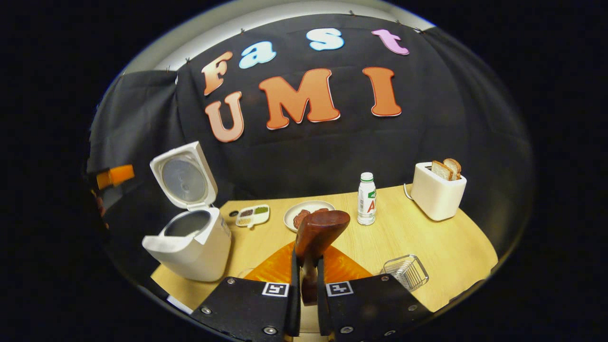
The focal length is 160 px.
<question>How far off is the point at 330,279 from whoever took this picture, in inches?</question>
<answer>approx. 2.9in</answer>
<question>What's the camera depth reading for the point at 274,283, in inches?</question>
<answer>approx. 2.5in</answer>
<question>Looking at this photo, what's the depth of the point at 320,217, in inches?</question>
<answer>approx. 3.3in</answer>
